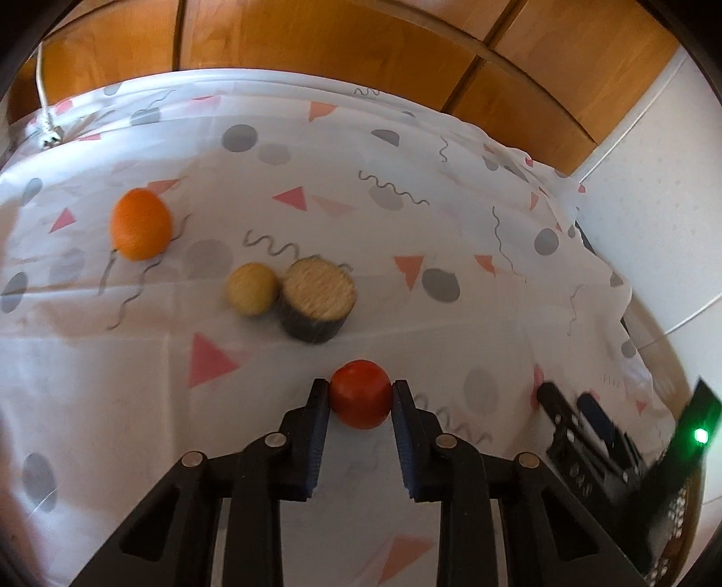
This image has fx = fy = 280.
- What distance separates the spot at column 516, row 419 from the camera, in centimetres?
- 15.6 centimetres
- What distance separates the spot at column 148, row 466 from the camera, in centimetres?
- 8.0 centimetres
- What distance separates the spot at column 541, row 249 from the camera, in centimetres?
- 23.4 centimetres
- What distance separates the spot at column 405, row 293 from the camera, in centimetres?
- 17.0 centimetres
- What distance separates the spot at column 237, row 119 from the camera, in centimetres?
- 17.6 centimetres
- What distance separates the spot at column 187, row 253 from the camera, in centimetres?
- 13.2 centimetres
